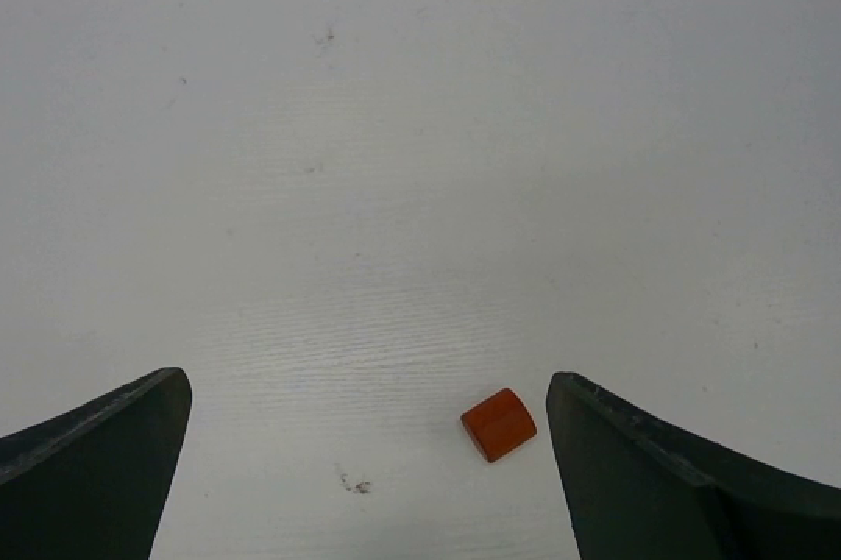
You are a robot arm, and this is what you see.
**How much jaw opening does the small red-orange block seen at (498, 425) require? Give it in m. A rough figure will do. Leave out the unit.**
0.03

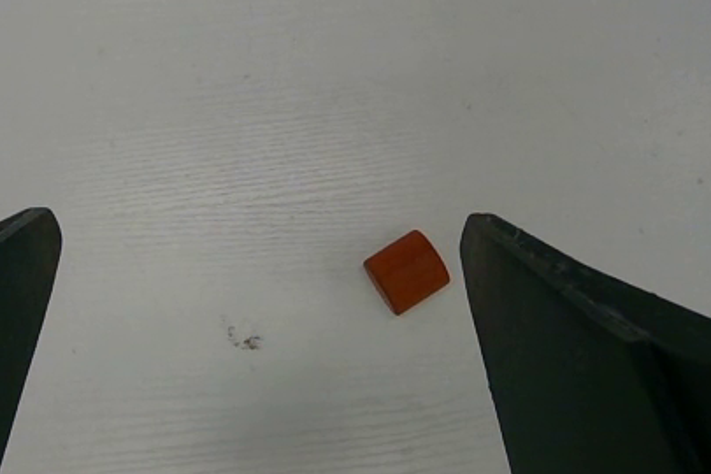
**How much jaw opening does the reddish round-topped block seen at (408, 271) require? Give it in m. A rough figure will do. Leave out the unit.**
0.03

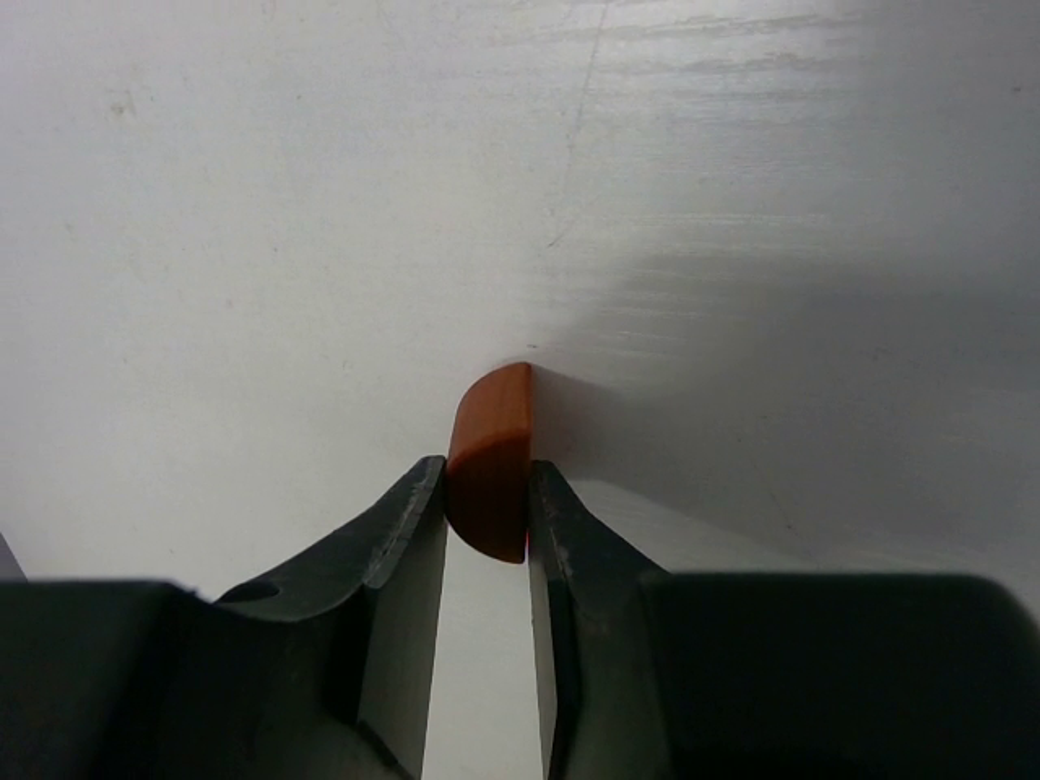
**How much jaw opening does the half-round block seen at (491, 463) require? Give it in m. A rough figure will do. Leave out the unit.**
0.02

